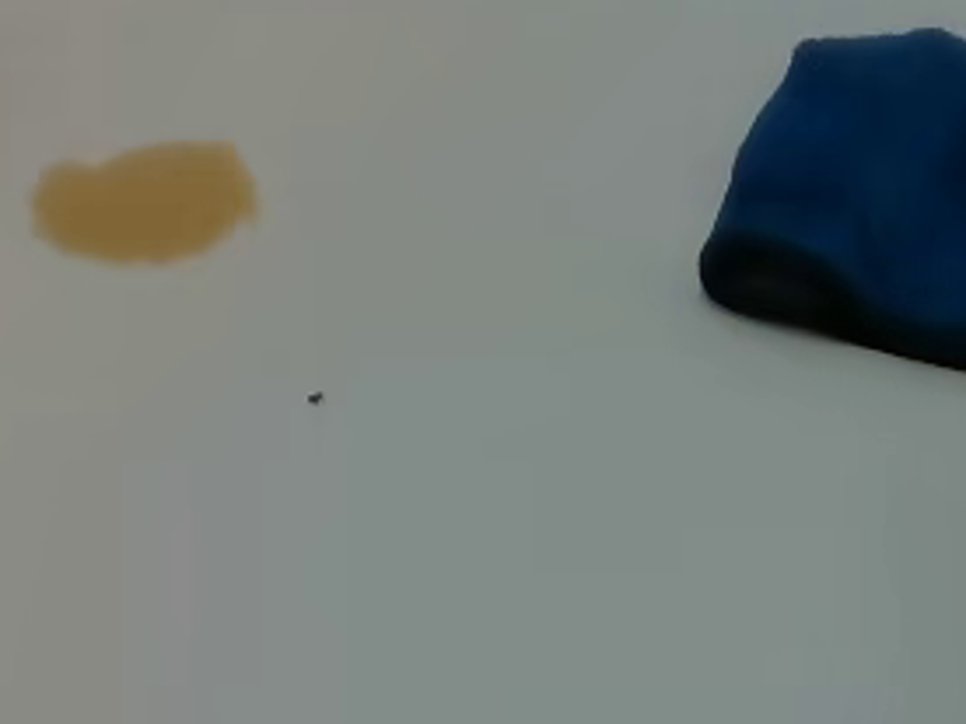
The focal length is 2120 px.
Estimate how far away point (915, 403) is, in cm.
59.7
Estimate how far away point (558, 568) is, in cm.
56.7
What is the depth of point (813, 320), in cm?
61.2
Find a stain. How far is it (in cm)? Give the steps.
Location: (159, 201)
Opposite edges: (33, 202), (257, 202)
Size in the image = 257 - 33 = 224 px
True size ~ 6.7 cm
Distance = focal length * true size / size in the image = 2120 * 6.7 / 224 = 63.4 cm
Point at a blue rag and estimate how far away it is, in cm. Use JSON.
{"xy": [922, 194], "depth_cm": 62.5}
